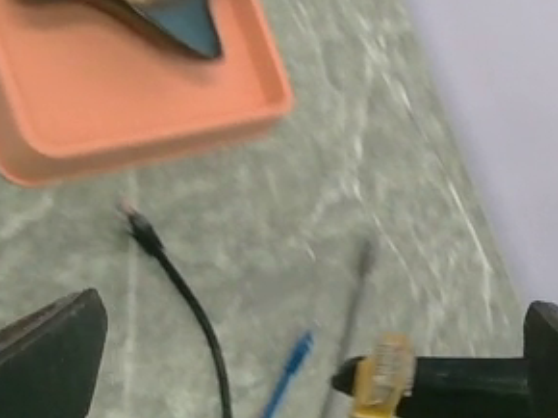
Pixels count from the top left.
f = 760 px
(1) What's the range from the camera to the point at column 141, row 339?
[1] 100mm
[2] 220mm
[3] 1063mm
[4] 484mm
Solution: 4
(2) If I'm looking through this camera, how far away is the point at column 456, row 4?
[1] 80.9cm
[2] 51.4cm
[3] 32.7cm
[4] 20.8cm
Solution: 1
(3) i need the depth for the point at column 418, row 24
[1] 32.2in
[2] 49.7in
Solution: 1
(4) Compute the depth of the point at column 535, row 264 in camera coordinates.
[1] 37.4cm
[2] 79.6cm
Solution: 2
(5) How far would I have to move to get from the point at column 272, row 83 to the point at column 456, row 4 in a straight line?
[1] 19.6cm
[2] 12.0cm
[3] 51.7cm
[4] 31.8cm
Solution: 4
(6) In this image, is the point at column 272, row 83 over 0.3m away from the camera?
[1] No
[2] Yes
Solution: 2
